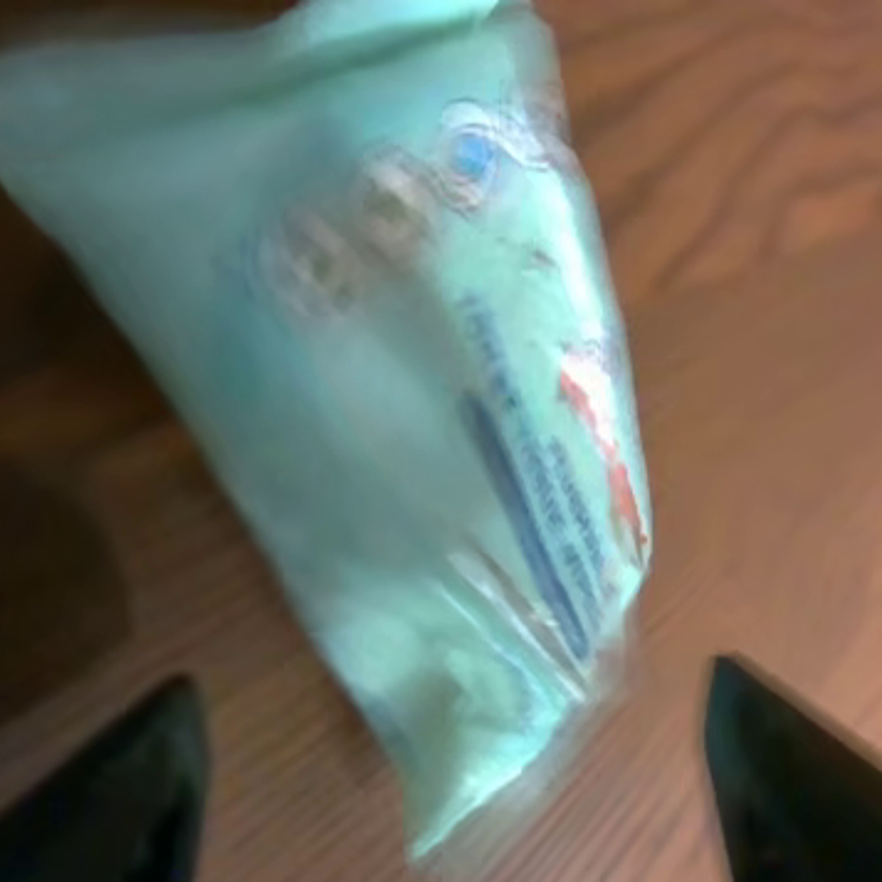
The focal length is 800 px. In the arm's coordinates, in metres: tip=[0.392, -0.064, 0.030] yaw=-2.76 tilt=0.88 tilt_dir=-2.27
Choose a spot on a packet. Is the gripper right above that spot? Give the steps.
Packet: at (423, 300)
Where the gripper would land: (242, 658)
Offset right in the image ≈ 0.003 m
Offset up in the image ≈ 0.051 m
Image right, in the arm's axes = (cos(yaw), sin(yaw)) = (cos(-2.76), sin(-2.76)) = (-0.928, -0.372)
Image up, in the arm's axes = (-sin(yaw), cos(yaw)) = (0.372, -0.928)
Move = offset right * image right + offset up * image up = 0.003 * (-0.928, -0.372) + 0.051 * (0.372, -0.928) = (0.016, -0.048) m
Target = tip + move = (0.392, -0.064) + (0.016, -0.048) = (0.408, -0.112) m
Distance to move = sqrt(0.016^2 + (-0.048)^2) = 0.051 m
Lined up (within 0.02 m)? 0.051 >= 0.02, so no
